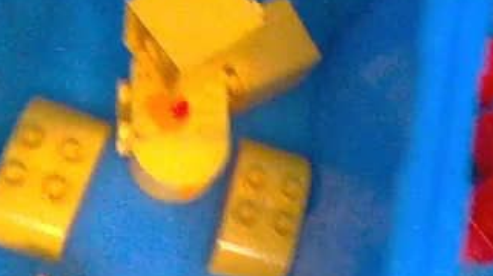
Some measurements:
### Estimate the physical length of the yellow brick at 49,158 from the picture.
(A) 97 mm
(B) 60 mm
(B)

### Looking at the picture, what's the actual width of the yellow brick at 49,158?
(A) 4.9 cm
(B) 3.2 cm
(B)

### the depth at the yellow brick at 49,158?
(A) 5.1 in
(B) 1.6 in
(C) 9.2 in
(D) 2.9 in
(C)

